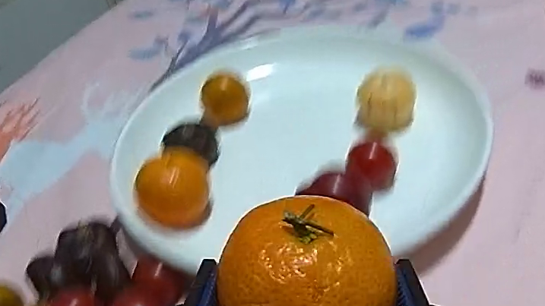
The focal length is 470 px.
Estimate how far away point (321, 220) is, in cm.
10.9
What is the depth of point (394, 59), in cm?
37.1
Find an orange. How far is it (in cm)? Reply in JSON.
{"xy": [303, 295], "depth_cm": 9.7}
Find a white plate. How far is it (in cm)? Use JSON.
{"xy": [303, 77], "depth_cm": 39.4}
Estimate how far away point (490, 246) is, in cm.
24.8
